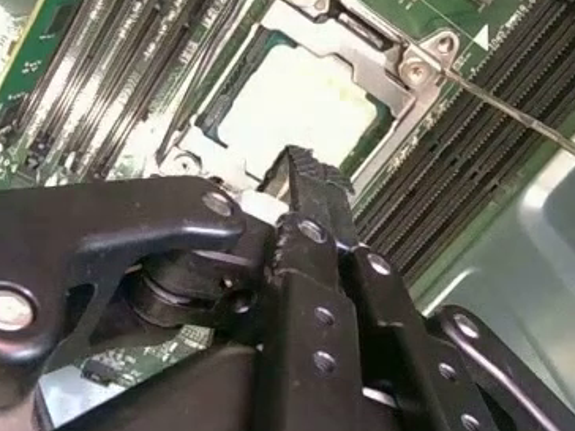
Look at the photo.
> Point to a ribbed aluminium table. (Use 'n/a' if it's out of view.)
n/a
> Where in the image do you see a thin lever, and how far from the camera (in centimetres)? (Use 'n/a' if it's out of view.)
(514, 109), 22 cm
